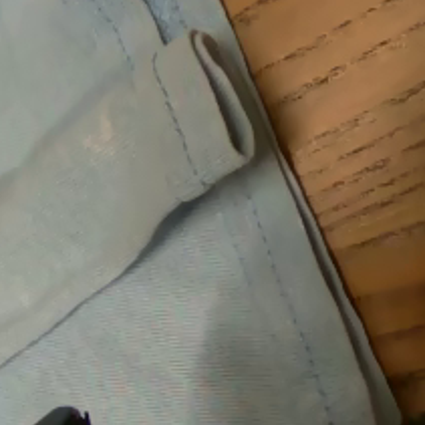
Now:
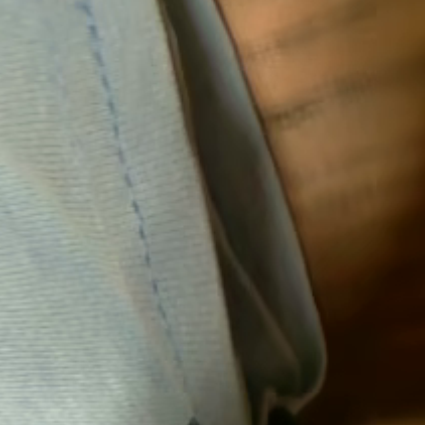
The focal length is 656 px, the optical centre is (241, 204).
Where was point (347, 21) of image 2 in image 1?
out of view
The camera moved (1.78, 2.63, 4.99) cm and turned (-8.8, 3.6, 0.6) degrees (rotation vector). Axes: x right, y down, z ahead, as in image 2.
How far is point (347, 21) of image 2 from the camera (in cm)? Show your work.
Same point in image 1: out of view, so can't triangulate
Depth by eye: about 8.4 cm
